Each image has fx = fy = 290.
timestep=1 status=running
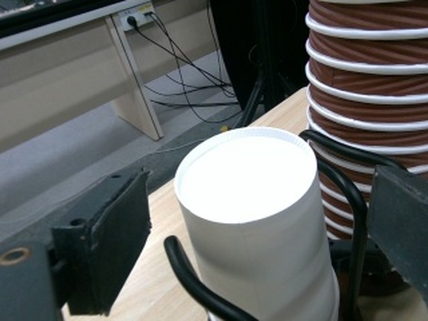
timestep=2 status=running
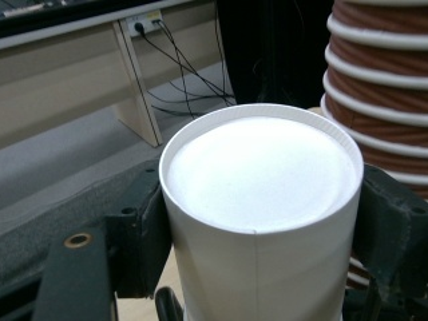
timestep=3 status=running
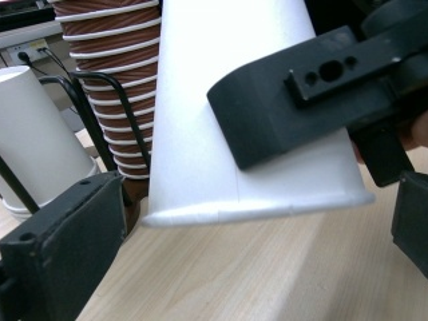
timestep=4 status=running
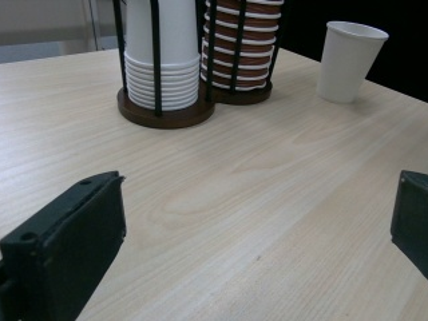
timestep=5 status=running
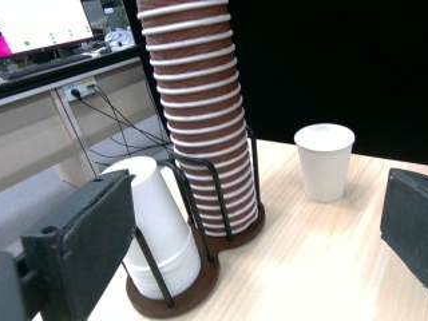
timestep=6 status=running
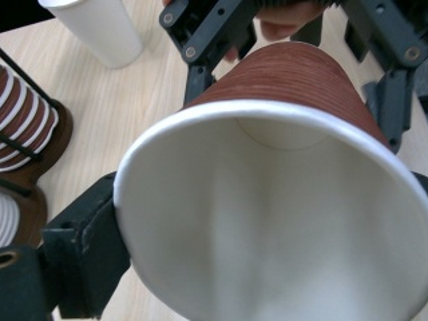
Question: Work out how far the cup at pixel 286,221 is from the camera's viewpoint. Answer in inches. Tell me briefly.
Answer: I'd say 4.3 inches.

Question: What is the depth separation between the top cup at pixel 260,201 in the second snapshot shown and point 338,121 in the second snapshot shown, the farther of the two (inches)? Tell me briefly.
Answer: by 2.3 inches

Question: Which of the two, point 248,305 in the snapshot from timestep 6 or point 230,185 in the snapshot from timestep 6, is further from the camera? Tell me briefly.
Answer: Point 230,185 in the snapshot from timestep 6 is deeper.

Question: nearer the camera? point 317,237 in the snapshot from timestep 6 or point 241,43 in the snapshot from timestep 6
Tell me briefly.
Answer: Point 317,237 in the snapshot from timestep 6 is closer to the camera.

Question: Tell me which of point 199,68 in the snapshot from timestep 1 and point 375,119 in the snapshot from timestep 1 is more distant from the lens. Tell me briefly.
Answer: My answer is point 199,68 in the snapshot from timestep 1.

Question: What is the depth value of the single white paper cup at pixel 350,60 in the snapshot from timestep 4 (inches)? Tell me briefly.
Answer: The depth is 13.5 inches.

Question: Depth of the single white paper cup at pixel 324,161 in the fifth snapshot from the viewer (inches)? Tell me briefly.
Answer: Its depth is about 13.8 inches.

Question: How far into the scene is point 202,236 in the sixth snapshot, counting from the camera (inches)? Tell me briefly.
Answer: 3.7 inches from the camera.

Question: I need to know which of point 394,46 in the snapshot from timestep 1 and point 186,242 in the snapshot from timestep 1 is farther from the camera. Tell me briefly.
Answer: Point 186,242 in the snapshot from timestep 1 is the farther one.

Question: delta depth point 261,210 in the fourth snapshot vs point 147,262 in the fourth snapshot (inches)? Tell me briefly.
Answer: Point 261,210 in the fourth snapshot sits 1.6 inches further back.

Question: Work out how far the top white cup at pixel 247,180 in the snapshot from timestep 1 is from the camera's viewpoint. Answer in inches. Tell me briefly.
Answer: Looks like 4.7 inches.

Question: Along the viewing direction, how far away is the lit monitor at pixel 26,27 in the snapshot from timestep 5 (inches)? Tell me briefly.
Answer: Approximately 63.0 inches.

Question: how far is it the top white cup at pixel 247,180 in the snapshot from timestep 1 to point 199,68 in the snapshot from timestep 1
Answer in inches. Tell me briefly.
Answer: Close to 69.4 inches.

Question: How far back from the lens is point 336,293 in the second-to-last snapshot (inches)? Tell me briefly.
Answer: Its depth is about 10.9 inches.

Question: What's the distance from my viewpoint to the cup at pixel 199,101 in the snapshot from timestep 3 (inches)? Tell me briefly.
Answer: About 2.8 inches.

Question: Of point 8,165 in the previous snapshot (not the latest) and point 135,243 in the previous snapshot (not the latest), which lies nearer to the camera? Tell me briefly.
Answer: Point 135,243 in the previous snapshot (not the latest) is in front.

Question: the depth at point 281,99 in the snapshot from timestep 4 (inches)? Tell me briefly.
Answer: 14.9 inches from the camera.

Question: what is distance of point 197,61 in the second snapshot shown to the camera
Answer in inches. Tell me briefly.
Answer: Around 63.0 inches.

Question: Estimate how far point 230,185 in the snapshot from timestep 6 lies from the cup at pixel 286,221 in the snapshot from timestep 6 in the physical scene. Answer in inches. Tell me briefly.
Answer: Approximately 1.0 inches.

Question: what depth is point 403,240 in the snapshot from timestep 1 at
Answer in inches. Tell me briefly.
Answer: The camera is 3.1 inches from point 403,240 in the snapshot from timestep 1.

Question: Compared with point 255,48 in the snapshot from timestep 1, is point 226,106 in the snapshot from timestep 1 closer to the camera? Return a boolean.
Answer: False

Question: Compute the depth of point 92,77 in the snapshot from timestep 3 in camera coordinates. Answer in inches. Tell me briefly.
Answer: It's roughly 9.6 inches from the lens.

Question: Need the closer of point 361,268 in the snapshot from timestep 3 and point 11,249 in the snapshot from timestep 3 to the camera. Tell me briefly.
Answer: Point 11,249 in the snapshot from timestep 3, it seems.

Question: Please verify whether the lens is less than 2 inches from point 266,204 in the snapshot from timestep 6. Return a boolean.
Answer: False

